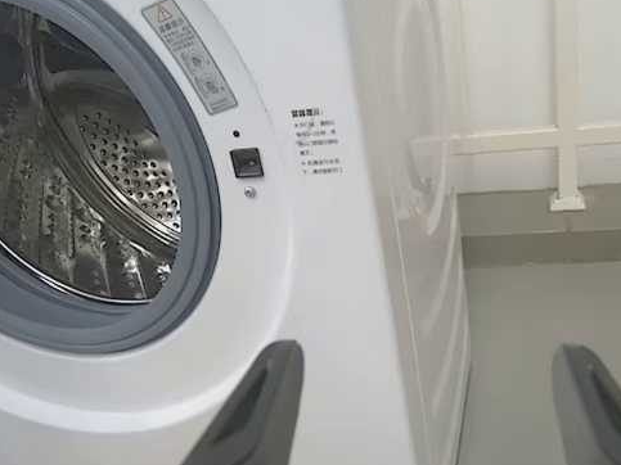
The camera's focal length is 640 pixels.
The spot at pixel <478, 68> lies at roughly 1.224m from the camera.
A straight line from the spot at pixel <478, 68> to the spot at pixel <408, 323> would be 0.857m long.
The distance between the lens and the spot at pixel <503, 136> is 1.197m.
